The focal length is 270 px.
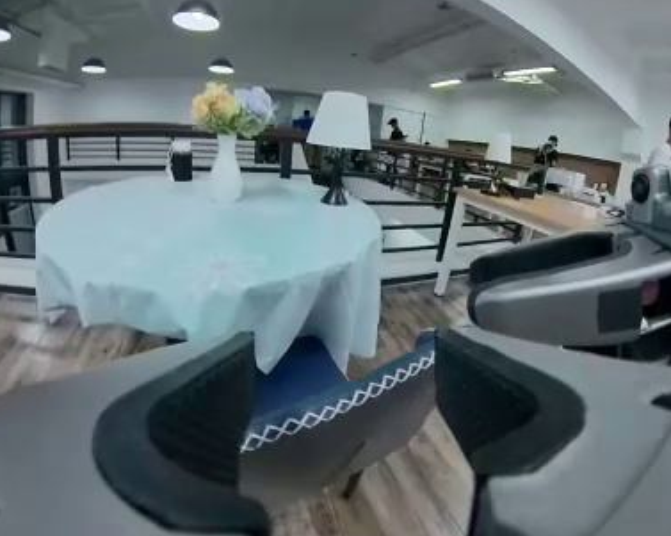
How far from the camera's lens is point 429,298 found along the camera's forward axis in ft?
6.001

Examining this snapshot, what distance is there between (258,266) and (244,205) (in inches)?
14.51

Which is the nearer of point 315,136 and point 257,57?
point 315,136

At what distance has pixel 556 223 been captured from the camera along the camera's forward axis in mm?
992

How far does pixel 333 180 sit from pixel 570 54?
3.159 meters

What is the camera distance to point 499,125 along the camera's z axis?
5.317m

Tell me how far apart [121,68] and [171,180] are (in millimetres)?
5211

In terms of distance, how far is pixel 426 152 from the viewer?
5.244 feet

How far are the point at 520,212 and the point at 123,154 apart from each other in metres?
6.395

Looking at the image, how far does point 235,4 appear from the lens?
289.9 centimetres

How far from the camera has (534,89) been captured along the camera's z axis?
441.1 cm

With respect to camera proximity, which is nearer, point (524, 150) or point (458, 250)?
point (458, 250)

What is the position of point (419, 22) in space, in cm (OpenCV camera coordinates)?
(145.7, -416.7, 328.5)

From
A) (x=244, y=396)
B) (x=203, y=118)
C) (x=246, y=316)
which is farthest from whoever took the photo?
(x=203, y=118)

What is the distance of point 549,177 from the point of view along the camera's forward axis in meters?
2.639

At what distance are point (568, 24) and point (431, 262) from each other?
2.977 meters

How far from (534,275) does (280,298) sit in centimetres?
38.5

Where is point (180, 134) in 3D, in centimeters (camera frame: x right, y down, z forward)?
(-80.0, -64.1, 114.7)

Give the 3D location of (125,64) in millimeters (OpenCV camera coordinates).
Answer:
(-4008, -3486, 3333)

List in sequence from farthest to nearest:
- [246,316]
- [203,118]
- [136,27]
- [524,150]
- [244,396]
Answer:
[524,150], [136,27], [203,118], [246,316], [244,396]

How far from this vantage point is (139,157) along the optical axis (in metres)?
4.375

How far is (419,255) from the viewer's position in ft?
7.246

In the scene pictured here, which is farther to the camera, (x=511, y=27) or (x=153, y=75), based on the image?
(x=153, y=75)
